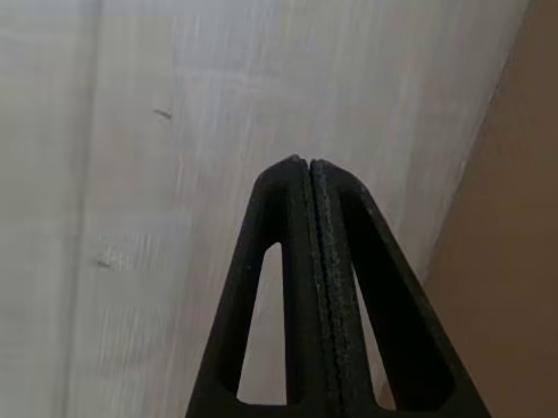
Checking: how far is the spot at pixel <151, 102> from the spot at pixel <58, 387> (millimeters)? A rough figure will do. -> 104
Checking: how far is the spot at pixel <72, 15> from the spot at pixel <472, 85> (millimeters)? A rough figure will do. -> 116
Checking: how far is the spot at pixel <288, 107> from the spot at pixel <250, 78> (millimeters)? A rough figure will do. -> 14
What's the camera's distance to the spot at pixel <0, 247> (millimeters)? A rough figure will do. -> 221
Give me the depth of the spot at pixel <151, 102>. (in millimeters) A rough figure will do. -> 209
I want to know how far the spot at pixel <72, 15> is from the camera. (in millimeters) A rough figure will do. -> 197
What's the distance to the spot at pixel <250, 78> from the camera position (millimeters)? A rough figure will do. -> 209
